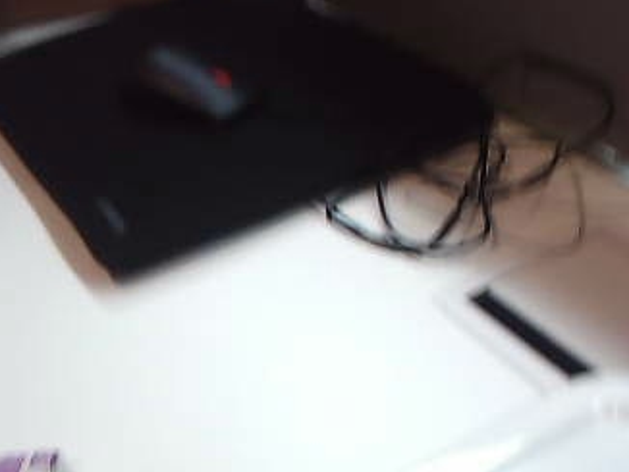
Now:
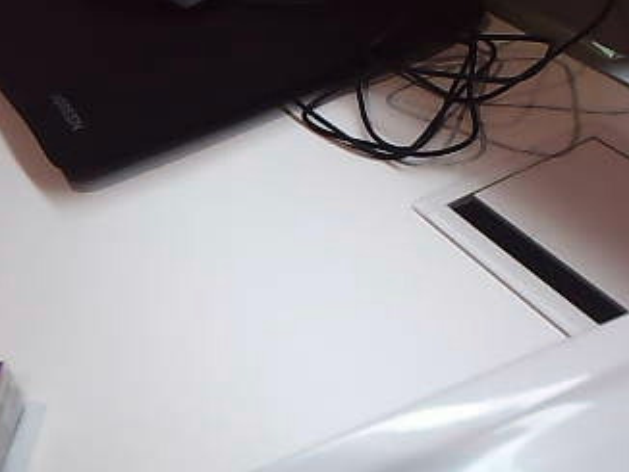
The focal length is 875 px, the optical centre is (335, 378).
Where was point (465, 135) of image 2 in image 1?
[478, 232]
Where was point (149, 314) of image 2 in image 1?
[190, 403]
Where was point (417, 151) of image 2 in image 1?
[434, 246]
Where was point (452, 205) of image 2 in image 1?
[468, 295]
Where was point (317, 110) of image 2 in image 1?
[340, 208]
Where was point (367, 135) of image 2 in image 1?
[387, 232]
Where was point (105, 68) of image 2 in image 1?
[145, 174]
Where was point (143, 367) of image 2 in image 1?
[186, 452]
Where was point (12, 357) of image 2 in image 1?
[66, 444]
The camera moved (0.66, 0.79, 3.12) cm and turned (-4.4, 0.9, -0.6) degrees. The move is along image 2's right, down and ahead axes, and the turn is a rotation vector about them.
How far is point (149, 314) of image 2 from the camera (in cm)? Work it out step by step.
In image 1: (190, 403)
Lens distortion: small
Corrected for the turn = (190, 403) rotated by (4.4, -0.9, 0.6) degrees = (176, 334)
Disparity in x = 176 - 149 = 27 px
Pixels from centre = 176 - 335 = -159 px
Depth = (focal length * move right - pixels from centre * move ahead) / disparity = (875 * 0.66 - (-159) * 3.12) / 27 = (577.5 - (-496.08)) / 27 = 1073.58 / 27 = 39.8 cm
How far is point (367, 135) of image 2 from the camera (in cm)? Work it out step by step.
In image 1: (387, 232)
Lens distortion: small
Corrected for the turn = (387, 232) rotated by (4.4, -0.9, 0.6) degrees = (376, 163)
Disparity in y = 163 - 135 = 28 px
Pixels from centre = 163 - 378 = -215 px
Depth = (focal length * move down - pixels from centre * move ahead) / disparity = (875 * 0.79 - (-215) * 3.12) / 28 = (691.25 - (-670.8)) / 28 = 1362.05 / 28 = 48.6 cm
